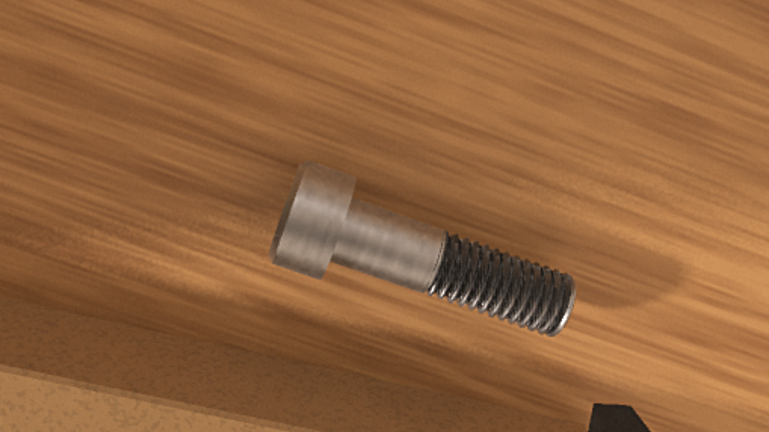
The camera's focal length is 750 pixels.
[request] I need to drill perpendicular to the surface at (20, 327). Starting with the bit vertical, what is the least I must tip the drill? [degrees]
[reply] Around 90°
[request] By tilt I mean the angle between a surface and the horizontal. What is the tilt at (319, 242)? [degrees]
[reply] Around 2°
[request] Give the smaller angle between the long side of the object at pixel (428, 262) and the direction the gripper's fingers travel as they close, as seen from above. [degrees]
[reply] Around 18°
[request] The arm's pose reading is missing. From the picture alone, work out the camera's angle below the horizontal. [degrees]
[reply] Around 73°
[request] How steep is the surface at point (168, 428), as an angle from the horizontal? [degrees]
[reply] Around 0°
